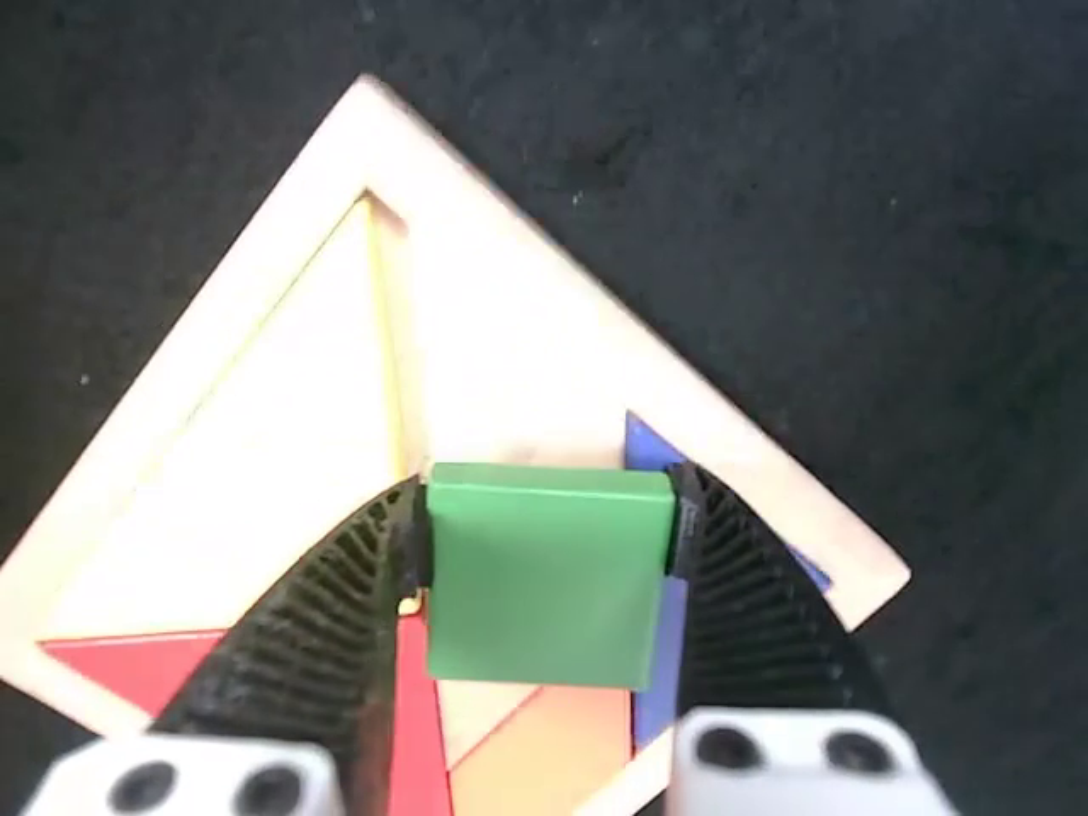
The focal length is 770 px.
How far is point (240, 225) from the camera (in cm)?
12.4
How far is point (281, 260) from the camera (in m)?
0.122
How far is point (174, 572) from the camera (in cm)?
14.1
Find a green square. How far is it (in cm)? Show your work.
Pixel: (544, 587)
Endpoints: (431, 570), (662, 581)
Size in the image = sqrt((662 - 431)**2 + (581 - 570)**2) = 231 px
True size ~ 3.7 cm
Depth = focal length * true size / size in the image = 770 * 3.7 / 231 = 12.3 cm
